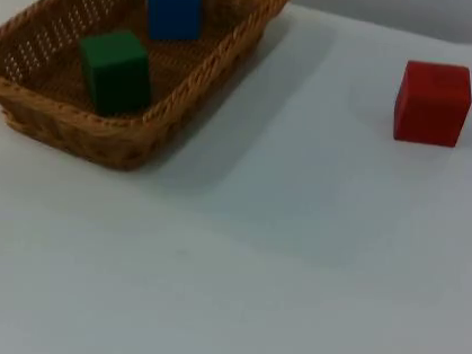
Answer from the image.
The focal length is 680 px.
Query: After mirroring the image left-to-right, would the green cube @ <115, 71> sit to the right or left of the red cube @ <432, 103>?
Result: Right.
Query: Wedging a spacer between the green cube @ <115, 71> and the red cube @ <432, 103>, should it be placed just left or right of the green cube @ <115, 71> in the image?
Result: Right.
